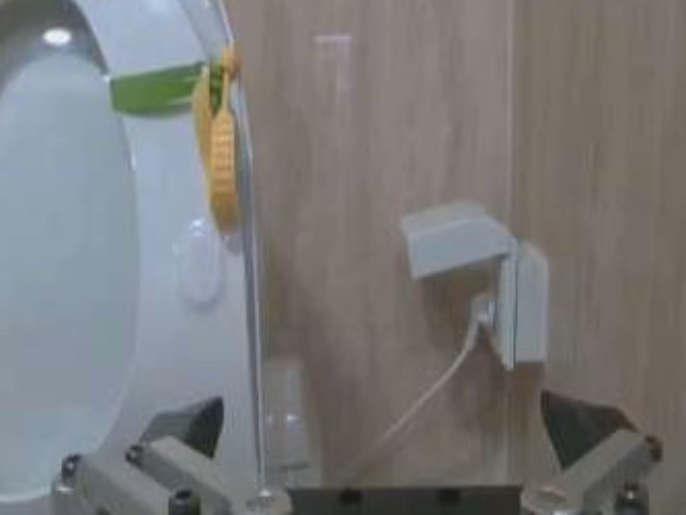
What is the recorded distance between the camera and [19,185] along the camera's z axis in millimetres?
566

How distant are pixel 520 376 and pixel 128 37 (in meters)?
0.561

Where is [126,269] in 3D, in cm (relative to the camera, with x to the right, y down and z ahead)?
(-18.2, 0.7, 56.5)

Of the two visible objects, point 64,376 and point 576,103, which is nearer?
point 64,376

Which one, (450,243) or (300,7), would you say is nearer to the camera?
(450,243)

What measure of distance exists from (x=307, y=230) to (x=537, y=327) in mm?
294

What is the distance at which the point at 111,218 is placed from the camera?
0.566 m

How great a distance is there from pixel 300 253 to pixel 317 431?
0.171 m

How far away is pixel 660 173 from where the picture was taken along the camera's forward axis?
1.805ft

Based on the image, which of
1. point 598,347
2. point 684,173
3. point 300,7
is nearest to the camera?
point 684,173

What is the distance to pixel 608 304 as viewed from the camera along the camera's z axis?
652mm

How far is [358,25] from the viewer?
832 millimetres

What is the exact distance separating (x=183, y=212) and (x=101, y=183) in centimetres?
11.6

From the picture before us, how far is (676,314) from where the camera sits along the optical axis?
526 millimetres

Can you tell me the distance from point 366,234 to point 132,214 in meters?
0.350

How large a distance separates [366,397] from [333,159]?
23.1 cm

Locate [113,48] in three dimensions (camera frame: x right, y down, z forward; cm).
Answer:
(-18.1, -12.5, 52.6)

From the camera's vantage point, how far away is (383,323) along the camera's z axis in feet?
2.802

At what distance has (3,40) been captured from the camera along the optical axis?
560 millimetres

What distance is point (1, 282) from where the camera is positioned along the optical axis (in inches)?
22.21

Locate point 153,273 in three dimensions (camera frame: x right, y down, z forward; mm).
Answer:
(-137, 8, 487)

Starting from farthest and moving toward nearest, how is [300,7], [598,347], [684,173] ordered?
[300,7] → [598,347] → [684,173]

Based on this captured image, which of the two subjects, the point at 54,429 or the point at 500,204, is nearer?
the point at 54,429
